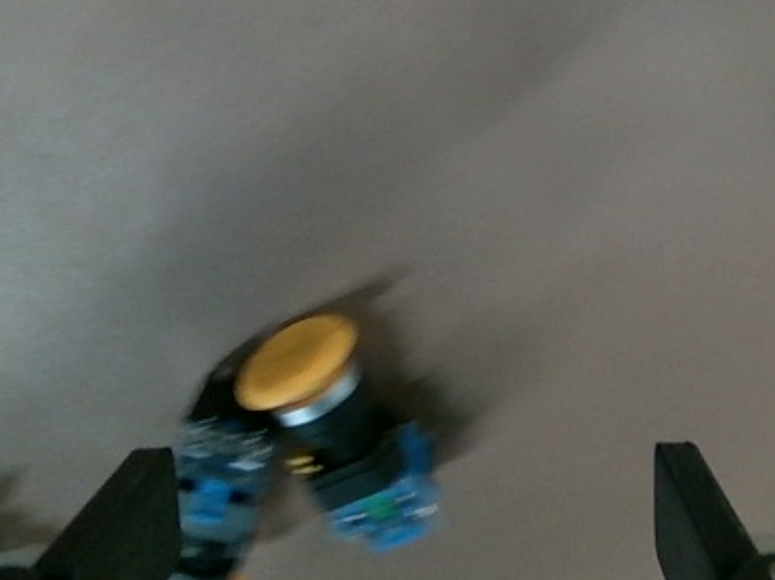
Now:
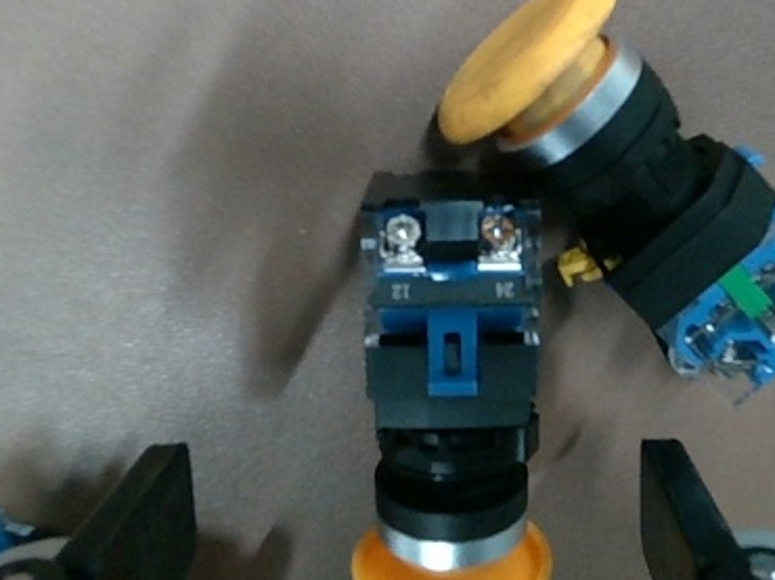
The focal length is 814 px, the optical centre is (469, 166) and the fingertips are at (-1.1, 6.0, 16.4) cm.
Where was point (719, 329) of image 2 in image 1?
[358, 520]
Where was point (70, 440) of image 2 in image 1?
out of view
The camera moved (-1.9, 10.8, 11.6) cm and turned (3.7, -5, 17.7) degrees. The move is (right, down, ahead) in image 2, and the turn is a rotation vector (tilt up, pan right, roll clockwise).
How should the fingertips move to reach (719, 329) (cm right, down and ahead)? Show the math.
Match in image 1: (358, 520)
Lens distortion: small
With the camera's turn undone = (358, 520) rotated by (-3.7, 5, -17.7) degrees = (550, 590)
Shift in y = 590 - 329 = 261 px
Pixels from centre = 590 - 166 = 424 px
Depth = (focal length * move down - pixels from centre * move ahead) / shift = (814 * 10.8 - 424 * 11.6) / 261 = (8791.2 - 4918.4) / 261 = 3872.8 / 261 = 14.8 cm
Right of the camera = (x - centre x) * depth / focal length = (719 - 469) * 14.8 / 814 = 4.5 cm
Down from the camera = (y - centre y) * depth / focal length = (329 - 166) * 14.8 / 814 = 3.0 cm
From the fingertips = (right, down, depth) - fingertips = (4.5, 3.0, 14.8) - (-1.1, 6.0, 16.4) = (5.6, -3.0, -1.6) cm
Is that point where the fingertips would close? no
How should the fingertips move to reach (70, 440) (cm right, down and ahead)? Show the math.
Match in image 1: out of view, so can't triangulate
Estimated depth ≈ 17.7 cm
Right of the camera = (x - centre x) * depth / focal length = (70 - 469) * 17.7 / 814 = -8.7 cm
Down from the camera = (y - centre y) * depth / focal length = (440 - 166) * 17.7 / 814 = 6.0 cm
From the fingertips = (right, down, depth) - fingertips = (-8.7, 6.0, 17.7) - (-1.1, 6.0, 16.4) = (-7.6, 0.0, 1.3) cm
Is that point where the fingertips would close? no
